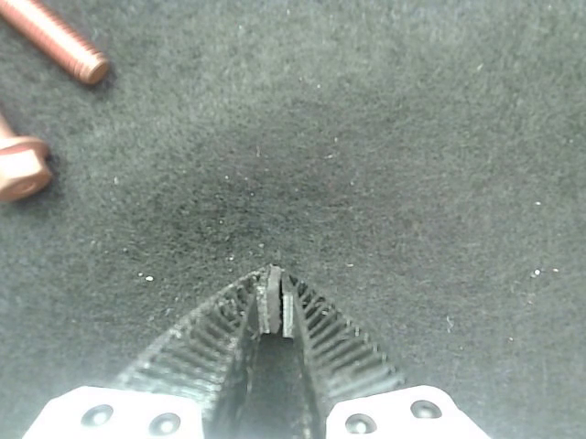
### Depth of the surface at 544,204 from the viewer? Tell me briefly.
Roughly 14.0 cm.

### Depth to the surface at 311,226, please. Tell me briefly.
Depth: 14.4 cm.

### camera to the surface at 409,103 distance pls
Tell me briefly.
Estimated at 13.6 cm.

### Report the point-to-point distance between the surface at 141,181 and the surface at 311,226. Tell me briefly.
Just about 5.9 cm.

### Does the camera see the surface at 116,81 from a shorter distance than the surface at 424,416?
no

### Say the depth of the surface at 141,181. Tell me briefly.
Roughly 13.7 cm.

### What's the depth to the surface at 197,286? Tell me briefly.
14.5 cm, roughly.

